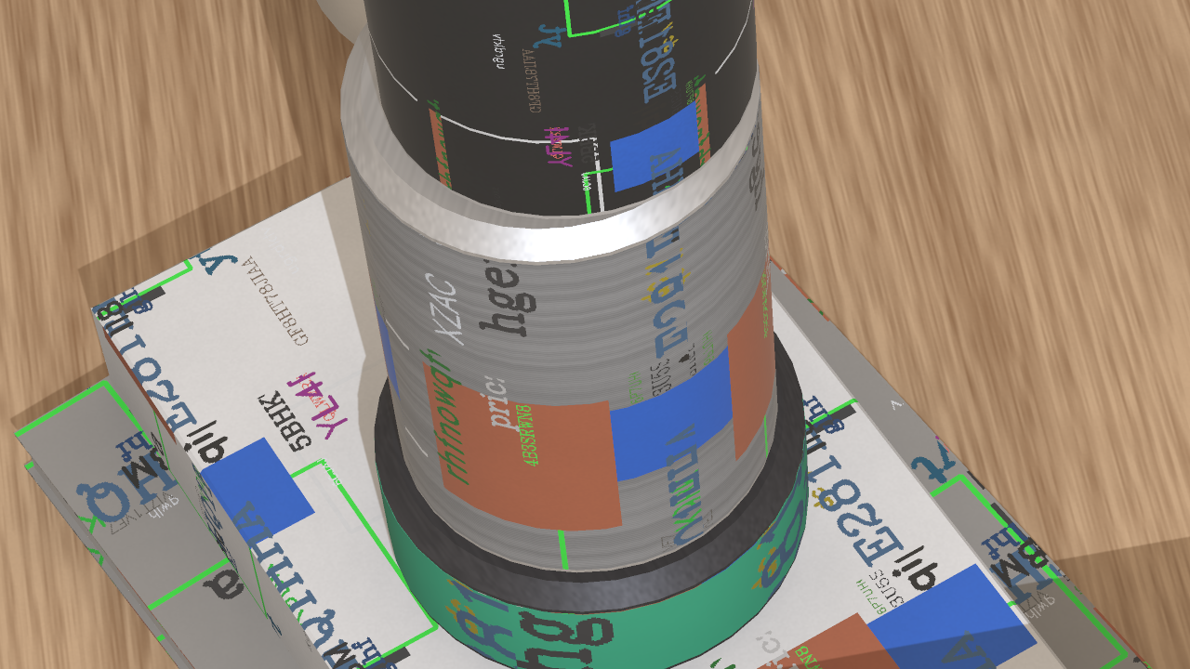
(1) Range to the can @ x=571, y=350?
Solution: 77.0 cm
(2) Find the distance between point x=775, y=511 and the camera.
Solution: 84.6 cm
(3) Work out how far point x=783, y=345 is from the camera's viewpoint.
Solution: 90.6 cm
(4) In the actual world, point x=515, y=483 is how far from point x=932, y=615?
Solution: 10.4 cm
(5) What's the depth of point x=264, y=347 in this frame?
Solution: 91.4 cm
(6) In this picture, how far from the camera is point x=515, y=483?
Solution: 80.9 cm
(7) How far does the camera sit from point x=338, y=77?
Solution: 100.8 cm
